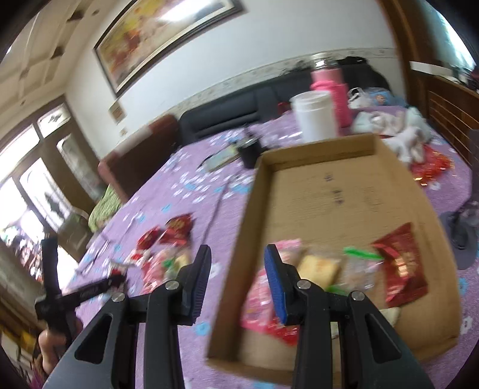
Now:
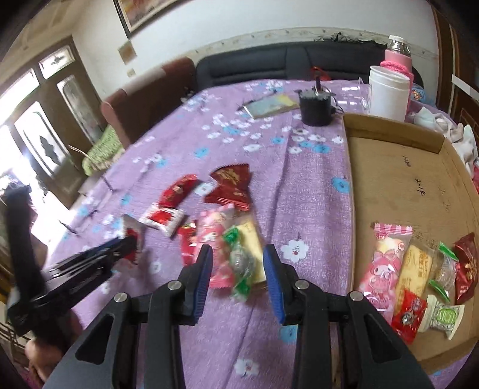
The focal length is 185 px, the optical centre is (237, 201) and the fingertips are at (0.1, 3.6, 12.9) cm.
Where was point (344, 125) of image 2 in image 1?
[260, 165]
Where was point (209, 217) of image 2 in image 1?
[159, 252]
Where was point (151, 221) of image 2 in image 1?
[131, 261]
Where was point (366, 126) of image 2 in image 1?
[285, 158]
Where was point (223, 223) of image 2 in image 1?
[165, 255]
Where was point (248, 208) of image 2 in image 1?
[185, 244]
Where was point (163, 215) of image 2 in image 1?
[137, 256]
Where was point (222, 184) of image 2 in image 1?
[167, 230]
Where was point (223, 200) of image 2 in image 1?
[171, 241]
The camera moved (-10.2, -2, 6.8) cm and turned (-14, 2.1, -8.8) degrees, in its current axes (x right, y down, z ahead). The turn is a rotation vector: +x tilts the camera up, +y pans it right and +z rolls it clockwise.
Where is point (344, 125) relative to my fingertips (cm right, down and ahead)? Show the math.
In image 1: (260, 165)
Lens distortion: too large to triangulate
Estimated depth ~ 19.4 cm
Right of the camera ~ 13.7 cm
Down from the camera ~ -9.8 cm
From the fingertips = (right, down, depth) - fingertips = (13.7, -9.8, 19.4) - (0.1, 3.6, 12.9) = (13.6, -13.4, 6.5) cm
Is that point where the fingertips would close? no
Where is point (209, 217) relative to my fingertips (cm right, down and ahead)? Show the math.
In image 1: (159, 252)
Lens distortion: too large to triangulate
Estimated depth ~ 18.4 cm
Right of the camera = (x - centre x) * depth / focal length = (209 - 237) * 18.4 / 185 = -2.8 cm
Down from the camera = (y - centre y) * depth / focal length = (217 - 201) * 18.4 / 185 = 1.6 cm
From the fingertips = (right, down, depth) - fingertips = (-2.8, 1.6, 18.4) - (0.1, 3.6, 12.9) = (-2.9, -2.0, 5.5) cm
Is that point where the fingertips would close? no
